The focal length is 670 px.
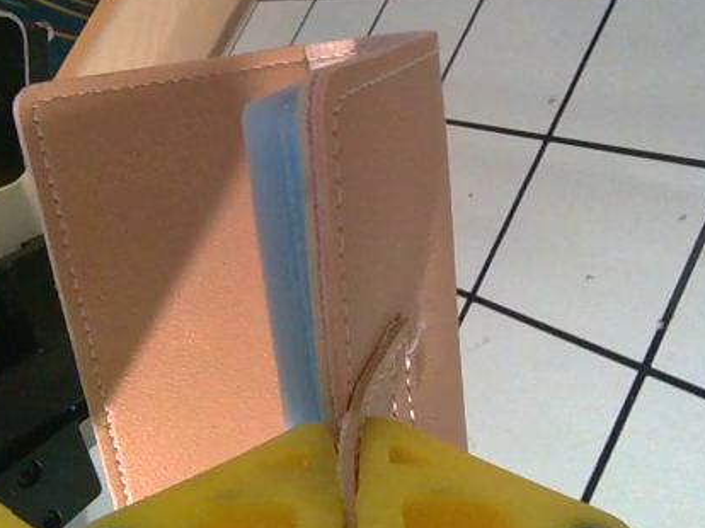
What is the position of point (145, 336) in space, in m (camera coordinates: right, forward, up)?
(-0.041, 0.132, -0.014)

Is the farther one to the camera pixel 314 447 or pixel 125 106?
pixel 125 106

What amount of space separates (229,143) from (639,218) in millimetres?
259

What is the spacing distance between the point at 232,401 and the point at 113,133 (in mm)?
60

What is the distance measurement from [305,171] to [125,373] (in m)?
0.075

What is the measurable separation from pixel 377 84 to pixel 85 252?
6.2 cm

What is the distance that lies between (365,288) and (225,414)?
6.2 cm

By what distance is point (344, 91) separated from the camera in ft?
0.276

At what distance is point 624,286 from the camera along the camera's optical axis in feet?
1.054

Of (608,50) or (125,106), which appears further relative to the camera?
(608,50)

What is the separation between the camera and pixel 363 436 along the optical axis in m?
0.086

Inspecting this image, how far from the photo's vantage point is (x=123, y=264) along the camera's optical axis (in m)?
0.124

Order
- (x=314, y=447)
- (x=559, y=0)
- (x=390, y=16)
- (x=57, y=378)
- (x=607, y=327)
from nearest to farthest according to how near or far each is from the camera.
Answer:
(x=314, y=447)
(x=57, y=378)
(x=607, y=327)
(x=559, y=0)
(x=390, y=16)

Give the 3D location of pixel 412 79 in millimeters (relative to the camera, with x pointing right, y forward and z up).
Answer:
(10, 112, 31)

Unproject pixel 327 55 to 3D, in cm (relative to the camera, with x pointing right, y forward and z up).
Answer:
(-0.5, 13.0, 4.1)

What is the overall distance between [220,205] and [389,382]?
0.161ft

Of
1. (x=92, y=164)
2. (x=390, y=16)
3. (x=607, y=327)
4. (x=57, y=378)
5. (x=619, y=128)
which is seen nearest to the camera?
(x=92, y=164)

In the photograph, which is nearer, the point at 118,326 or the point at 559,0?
the point at 118,326

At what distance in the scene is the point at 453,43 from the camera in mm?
459

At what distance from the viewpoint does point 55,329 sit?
6.57 inches

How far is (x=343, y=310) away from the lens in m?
0.086

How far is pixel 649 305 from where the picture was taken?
31.0cm

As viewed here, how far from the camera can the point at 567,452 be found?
0.311 m
